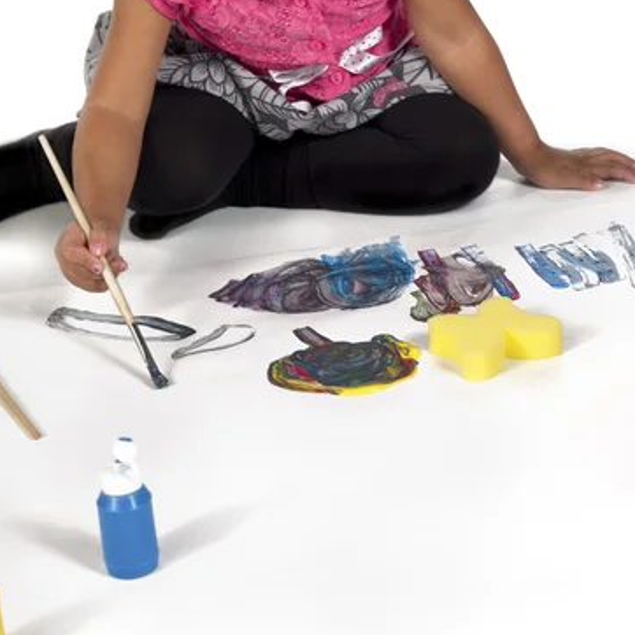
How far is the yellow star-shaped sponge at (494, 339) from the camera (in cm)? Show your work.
Edges: (434, 356), (556, 318)
True size ≈ 13.7 cm
Apparent size = sqrt((556 - 434)^2 + (356 - 318)^2) = 128 px
Focal length ≈ 1640 px
Distance from the camera = focal length * true size / apparent size = 1640 * 13.7 / 128 = 175.5 cm
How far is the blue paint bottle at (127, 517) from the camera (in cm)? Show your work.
Edges: (117, 439), (136, 579)
True size ≈ 11.9 cm
Apparent size = sqrt((136 - 117)^2 + (579 - 439)^2) = 141 px
Distance from the camera = focal length * true size / apparent size = 1640 * 11.9 / 141 = 138.4 cm
